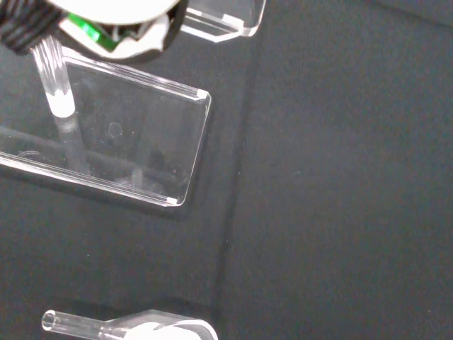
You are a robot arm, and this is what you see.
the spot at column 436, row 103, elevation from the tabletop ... 0 cm
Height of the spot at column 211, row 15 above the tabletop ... 18 cm
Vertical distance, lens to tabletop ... 30 cm
